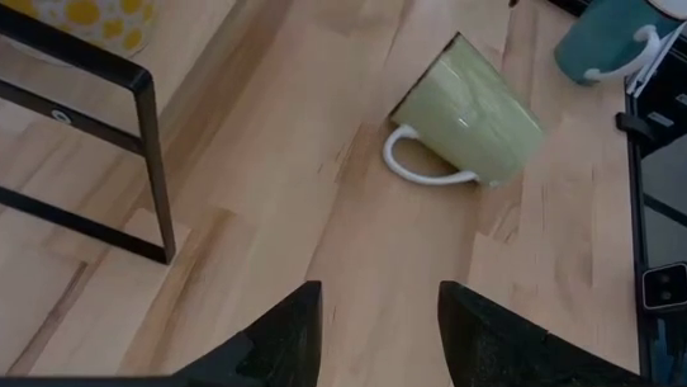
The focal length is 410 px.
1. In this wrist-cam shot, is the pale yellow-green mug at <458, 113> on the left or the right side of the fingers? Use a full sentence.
To center on the pale yellow-green mug at <458, 113>, the arm must translate right.
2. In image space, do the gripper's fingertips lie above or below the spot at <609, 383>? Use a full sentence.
The gripper's fingertips appear above the spot at <609, 383> in the image.
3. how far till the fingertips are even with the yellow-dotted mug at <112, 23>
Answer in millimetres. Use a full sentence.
Only counting the approach direction, the yellow-dotted mug at <112, 23> is forward of the fingertip plane by 92mm.
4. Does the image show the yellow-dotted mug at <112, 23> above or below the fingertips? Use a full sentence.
In the image, the yellow-dotted mug at <112, 23> is above the fingertips.
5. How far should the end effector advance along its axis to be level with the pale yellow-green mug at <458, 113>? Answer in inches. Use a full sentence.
Measured along the approach axis, the fingertips are short of the pale yellow-green mug at <458, 113> by 10.5in.
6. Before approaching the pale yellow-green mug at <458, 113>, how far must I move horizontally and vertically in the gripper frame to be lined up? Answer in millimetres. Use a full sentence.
In the end effector's frame, pointing the fingers straight at the pale yellow-green mug at <458, 113> calls for a shift of 81mm to the right and 31mm up.
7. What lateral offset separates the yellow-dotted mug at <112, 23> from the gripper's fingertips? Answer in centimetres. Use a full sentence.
The side offset from the fingertips to the yellow-dotted mug at <112, 23> works out to 11.0cm to the left.
